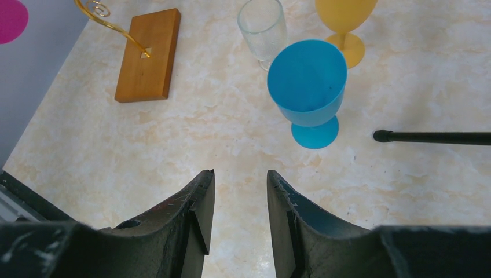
Ignore everything else; how wide is the blue goblet? A rough figure will do. Don't use digits.
eight centimetres
Find the depth of the blue goblet. A rough figure will do. Don't use digits.
thirty-one centimetres
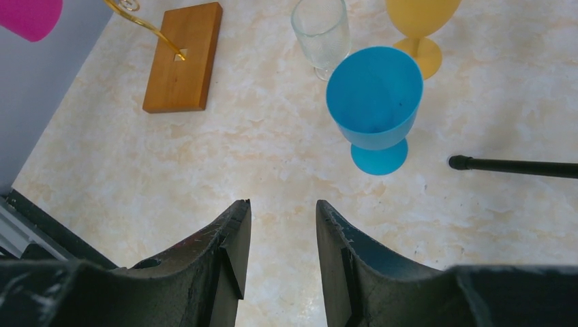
Find the depth of the gold curl at column 125, row 16. A rough figure will do. Don't use digits.
forty-three centimetres
